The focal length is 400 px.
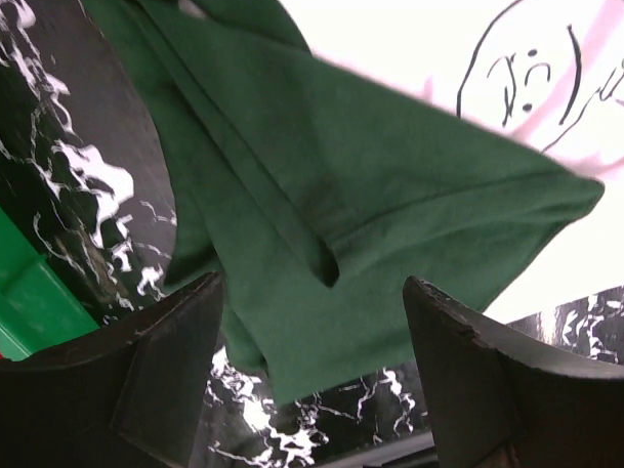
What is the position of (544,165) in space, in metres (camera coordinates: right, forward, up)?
(0.120, 0.203, 0.035)

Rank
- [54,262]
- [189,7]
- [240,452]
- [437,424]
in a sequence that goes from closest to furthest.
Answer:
[437,424] → [189,7] → [54,262] → [240,452]

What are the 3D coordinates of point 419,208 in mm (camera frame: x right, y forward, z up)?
(54, 201, 13)

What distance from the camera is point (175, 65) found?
6.73 inches

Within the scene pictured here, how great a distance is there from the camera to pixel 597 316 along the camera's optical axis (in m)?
0.294

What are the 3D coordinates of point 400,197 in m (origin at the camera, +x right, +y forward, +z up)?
(0.044, 0.199, 0.018)

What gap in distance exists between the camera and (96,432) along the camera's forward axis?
0.219ft

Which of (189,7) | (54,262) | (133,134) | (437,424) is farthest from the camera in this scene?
(54,262)

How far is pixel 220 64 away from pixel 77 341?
0.128 metres

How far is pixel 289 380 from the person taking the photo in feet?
0.844

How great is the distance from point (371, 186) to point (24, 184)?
0.172 m

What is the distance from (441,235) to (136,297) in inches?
7.06

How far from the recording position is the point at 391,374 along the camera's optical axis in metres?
0.300

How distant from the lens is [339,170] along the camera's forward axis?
0.193 m

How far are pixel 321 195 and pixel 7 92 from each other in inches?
5.81

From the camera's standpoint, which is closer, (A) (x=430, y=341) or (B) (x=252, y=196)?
(A) (x=430, y=341)

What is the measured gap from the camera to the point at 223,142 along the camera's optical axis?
185 mm

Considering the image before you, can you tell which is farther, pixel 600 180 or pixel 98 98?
pixel 600 180

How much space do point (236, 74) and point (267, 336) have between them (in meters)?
0.142

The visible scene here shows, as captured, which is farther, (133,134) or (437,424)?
(133,134)

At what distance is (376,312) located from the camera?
228 millimetres

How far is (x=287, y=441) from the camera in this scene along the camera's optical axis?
327 mm

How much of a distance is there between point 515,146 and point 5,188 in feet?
0.844
